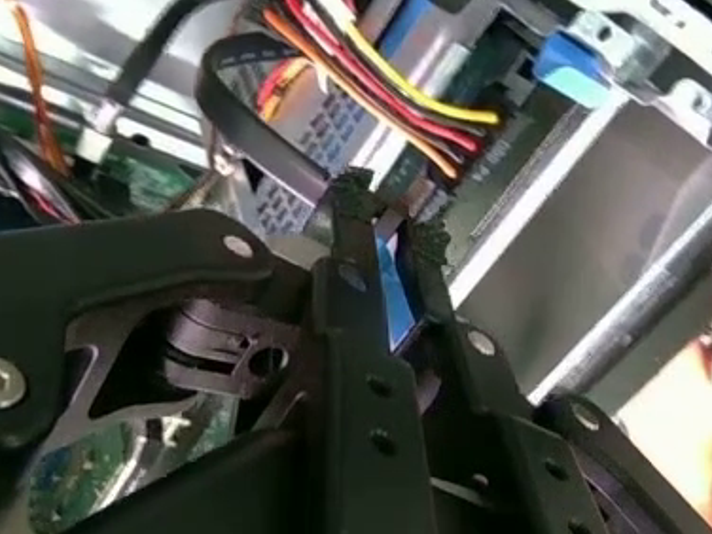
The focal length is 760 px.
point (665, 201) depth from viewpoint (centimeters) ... 22.4
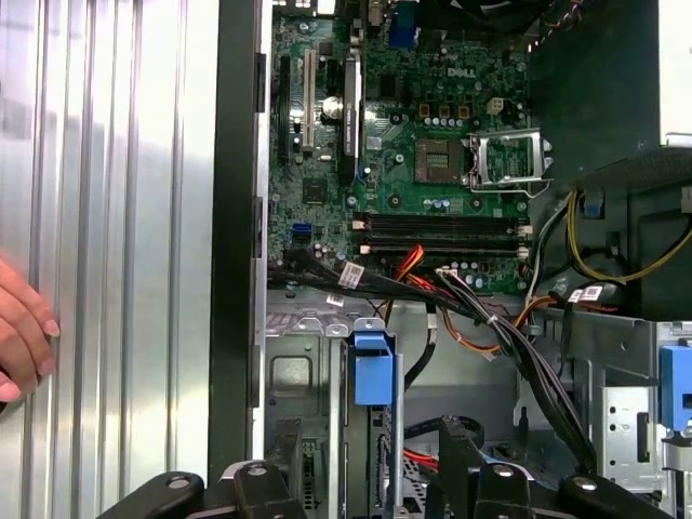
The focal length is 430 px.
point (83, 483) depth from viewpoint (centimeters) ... 36.7
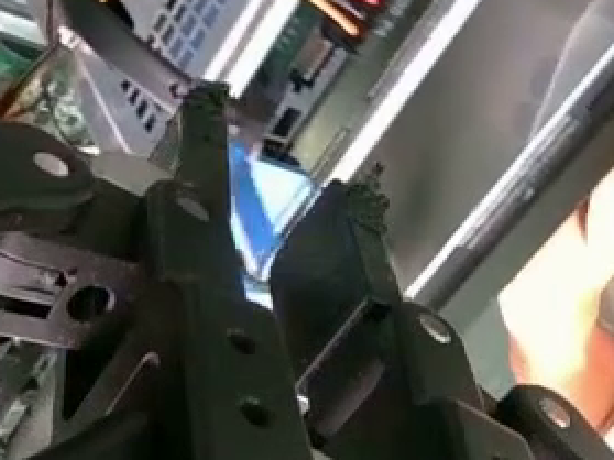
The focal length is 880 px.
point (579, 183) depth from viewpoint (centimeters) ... 24.0
